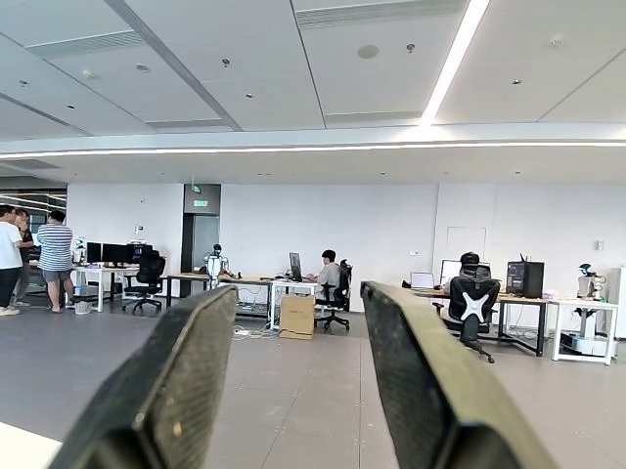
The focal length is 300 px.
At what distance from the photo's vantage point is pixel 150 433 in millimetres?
59

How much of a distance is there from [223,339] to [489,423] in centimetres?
6.4

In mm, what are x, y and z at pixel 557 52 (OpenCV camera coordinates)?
(1661, -1391, 1945)

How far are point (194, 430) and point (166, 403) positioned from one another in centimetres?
1.4

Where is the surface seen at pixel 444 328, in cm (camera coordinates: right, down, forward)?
(3.1, 1.5, 6.7)

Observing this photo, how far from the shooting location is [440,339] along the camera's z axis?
0.064 m

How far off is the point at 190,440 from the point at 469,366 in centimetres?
6.4

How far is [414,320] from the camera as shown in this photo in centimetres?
6.7

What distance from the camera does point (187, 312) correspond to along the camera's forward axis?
0.234 ft

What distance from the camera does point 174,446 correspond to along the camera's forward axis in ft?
0.205

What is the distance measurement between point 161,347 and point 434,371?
0.188 ft

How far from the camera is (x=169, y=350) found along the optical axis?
0.065 m

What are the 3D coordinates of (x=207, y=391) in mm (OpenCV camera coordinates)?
(-25, 33, 76)

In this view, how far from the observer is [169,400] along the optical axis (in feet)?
0.207

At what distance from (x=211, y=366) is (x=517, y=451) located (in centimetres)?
6.6

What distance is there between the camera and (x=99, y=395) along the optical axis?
0.061 metres

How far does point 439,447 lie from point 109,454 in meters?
0.061

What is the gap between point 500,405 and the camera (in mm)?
55
